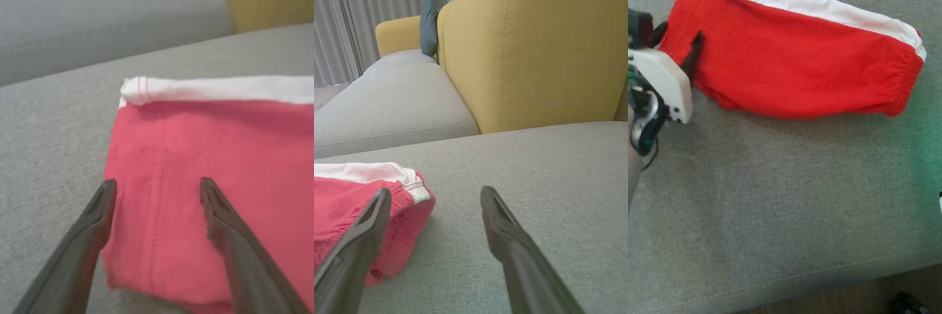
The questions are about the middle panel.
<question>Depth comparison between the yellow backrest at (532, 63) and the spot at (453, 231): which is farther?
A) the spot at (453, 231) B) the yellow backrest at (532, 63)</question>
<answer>B)</answer>
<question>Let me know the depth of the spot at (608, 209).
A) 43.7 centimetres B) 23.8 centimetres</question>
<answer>B)</answer>
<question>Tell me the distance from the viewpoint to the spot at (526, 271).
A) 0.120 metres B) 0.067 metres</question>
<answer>B)</answer>
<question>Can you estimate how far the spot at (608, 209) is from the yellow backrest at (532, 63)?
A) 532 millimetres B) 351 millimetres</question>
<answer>B)</answer>
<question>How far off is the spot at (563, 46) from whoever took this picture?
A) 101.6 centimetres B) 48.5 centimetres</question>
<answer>B)</answer>
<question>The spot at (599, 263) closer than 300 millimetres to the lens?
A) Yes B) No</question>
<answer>A)</answer>
